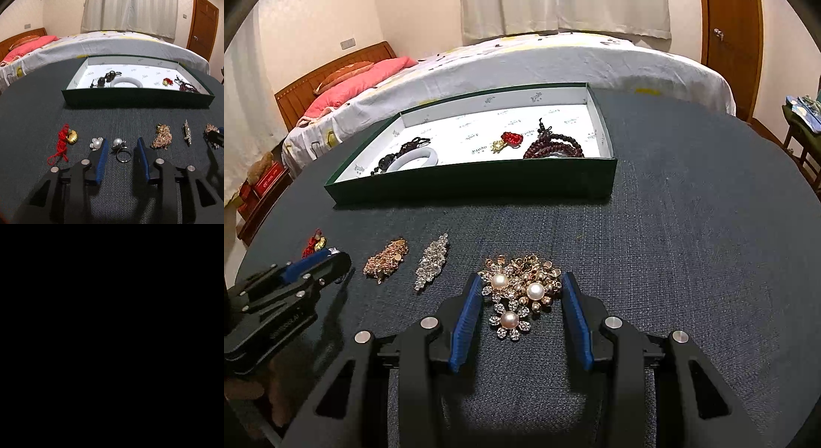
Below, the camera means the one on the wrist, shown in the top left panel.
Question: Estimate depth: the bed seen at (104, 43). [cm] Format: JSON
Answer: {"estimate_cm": 48.0}

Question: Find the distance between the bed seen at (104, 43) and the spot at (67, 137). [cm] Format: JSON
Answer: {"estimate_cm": 53.0}

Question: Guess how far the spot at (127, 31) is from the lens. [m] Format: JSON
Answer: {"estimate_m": 1.431}

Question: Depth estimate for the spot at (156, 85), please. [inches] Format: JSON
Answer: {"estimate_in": 9.3}

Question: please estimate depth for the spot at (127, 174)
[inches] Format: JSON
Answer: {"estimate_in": 4.1}

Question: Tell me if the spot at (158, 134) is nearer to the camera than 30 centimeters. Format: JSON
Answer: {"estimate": true}

